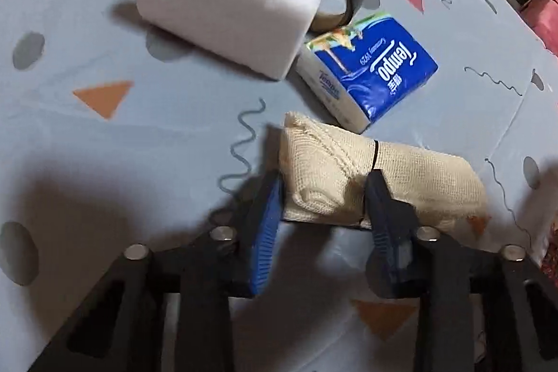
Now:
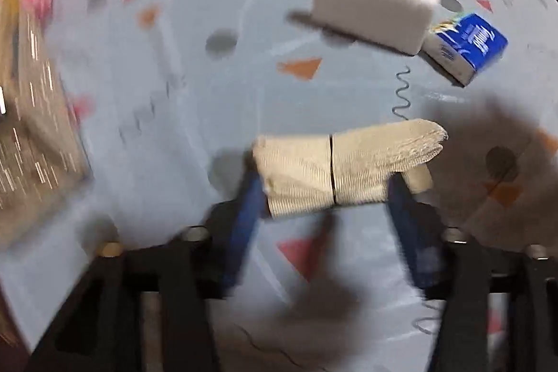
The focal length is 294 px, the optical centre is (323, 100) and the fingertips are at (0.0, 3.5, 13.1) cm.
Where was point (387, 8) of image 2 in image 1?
[229, 6]
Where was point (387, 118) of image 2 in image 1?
[205, 195]
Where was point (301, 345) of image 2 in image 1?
out of view
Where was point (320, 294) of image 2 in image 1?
out of view
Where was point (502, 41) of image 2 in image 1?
[428, 66]
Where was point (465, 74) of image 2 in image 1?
[355, 124]
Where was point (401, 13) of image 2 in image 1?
[251, 14]
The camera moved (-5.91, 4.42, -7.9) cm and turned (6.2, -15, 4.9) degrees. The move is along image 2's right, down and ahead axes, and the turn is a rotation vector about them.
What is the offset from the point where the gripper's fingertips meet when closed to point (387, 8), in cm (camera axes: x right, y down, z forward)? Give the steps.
Same point in image 1: (229, 6)
Lens distortion: too large to triangulate
Estimated depth ≈ 20.5 cm
Right of the camera ≈ 4.7 cm
Down from the camera ≈ -6.7 cm
From the fingertips = (right, down, depth) − fingertips = (4.7, -6.7, 20.5) − (0.0, 3.5, 13.1) = (4.7, -10.2, 7.4) cm
Between the fingers? no
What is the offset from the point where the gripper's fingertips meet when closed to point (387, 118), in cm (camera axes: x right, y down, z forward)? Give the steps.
Same point in image 1: (205, 195)
Lens distortion: noticeable, but triangulation still works here
With the camera's turn undone = (205, 195) rotated by (-6.2, 15, -4.9) degrees = (294, 231)
Shift in y = 231 − 118 = 113 px
Pixels from centre = 231 − 100 = 131 px
Depth = (focal length × move down − pixels from centre × move ahead) / shift = (294 × 4.42 − 131 × (-7.9)) / 113 = (1299.48 − (-1034.9)) / 113 = 2334.38 / 113 = 20.7 cm
Right of the camera = (x − centre x) × depth / focal length = (387 − 323) × 20.7 / 294 = 4.5 cm
Down from the camera = (y − centre y) × depth / focal length = (118 − 100) × 20.7 / 294 = 1.3 cm
From the fingertips = (right, down, depth) − fingertips = (4.5, 1.3, 20.7) − (0.0, 3.5, 13.1) = (4.5, -2.2, 7.6) cm
Between the fingers? no
